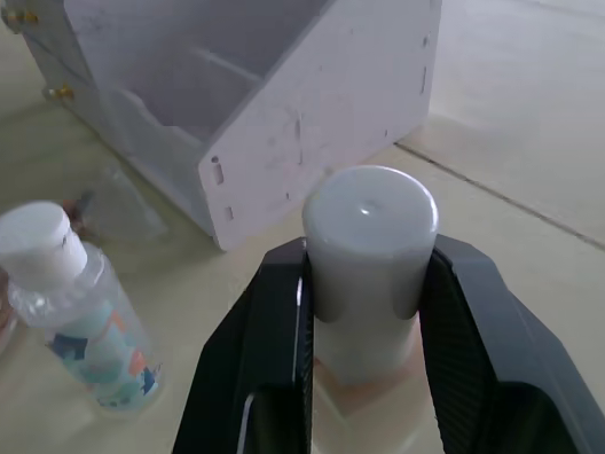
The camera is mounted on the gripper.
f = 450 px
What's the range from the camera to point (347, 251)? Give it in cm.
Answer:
7.8 cm.
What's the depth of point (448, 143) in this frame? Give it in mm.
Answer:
324 mm.
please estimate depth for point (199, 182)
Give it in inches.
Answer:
8.8 in.
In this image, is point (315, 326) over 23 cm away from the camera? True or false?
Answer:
False.
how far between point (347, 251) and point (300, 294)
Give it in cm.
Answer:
1.1 cm.
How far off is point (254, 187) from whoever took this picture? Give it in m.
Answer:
0.250 m.
